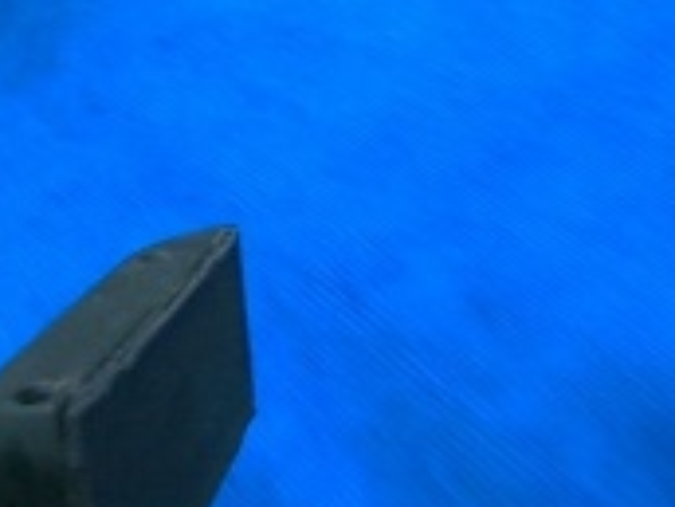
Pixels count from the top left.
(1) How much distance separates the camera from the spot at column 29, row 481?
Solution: The photo places the spot at column 29, row 481 at a depth of 7 centimeters.
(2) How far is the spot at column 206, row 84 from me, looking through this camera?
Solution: From the look of it, the spot at column 206, row 84 is 20 centimeters from the camera.
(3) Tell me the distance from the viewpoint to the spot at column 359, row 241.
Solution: The spot at column 359, row 241 appears at a camera distance of 17 centimeters.
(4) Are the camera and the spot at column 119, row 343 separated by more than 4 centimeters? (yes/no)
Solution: yes
